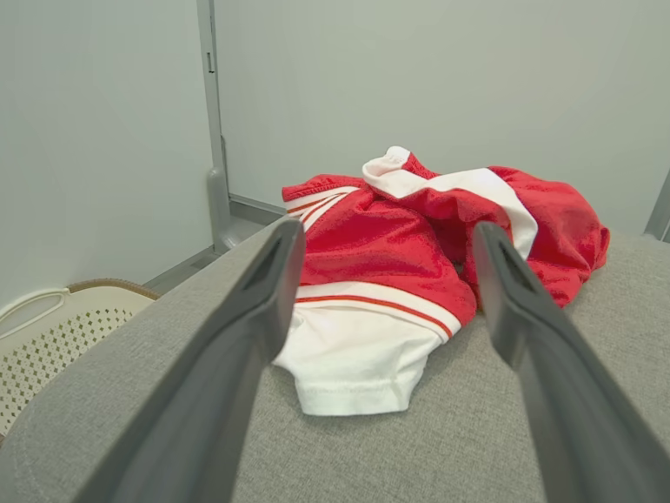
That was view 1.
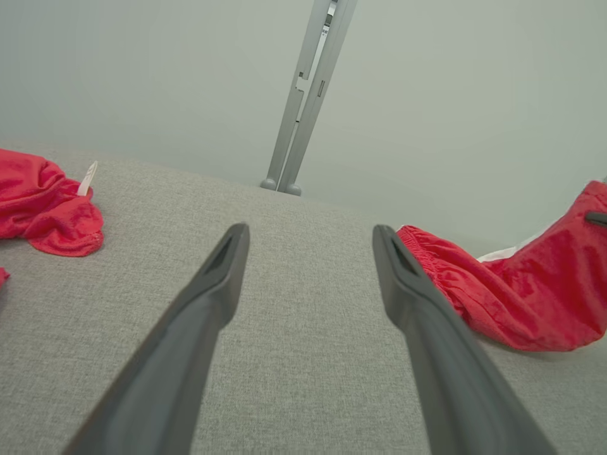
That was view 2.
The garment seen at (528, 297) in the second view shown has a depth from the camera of 0.325 m.
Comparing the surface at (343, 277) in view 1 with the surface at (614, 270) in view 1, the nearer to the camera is the surface at (343, 277) in view 1.
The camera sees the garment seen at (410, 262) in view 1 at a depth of 0.291 m.
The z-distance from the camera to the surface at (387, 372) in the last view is 0.245 m.
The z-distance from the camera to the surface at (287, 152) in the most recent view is 0.765 m.
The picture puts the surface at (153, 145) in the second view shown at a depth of 0.707 m.
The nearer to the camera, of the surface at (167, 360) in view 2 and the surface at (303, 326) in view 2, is the surface at (167, 360) in view 2.
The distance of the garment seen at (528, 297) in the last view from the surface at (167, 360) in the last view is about 0.377 m.
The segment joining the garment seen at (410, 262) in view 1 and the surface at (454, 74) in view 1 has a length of 0.617 m.
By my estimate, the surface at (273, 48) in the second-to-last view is 0.928 m from the camera.
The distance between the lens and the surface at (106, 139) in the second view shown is 0.684 m.
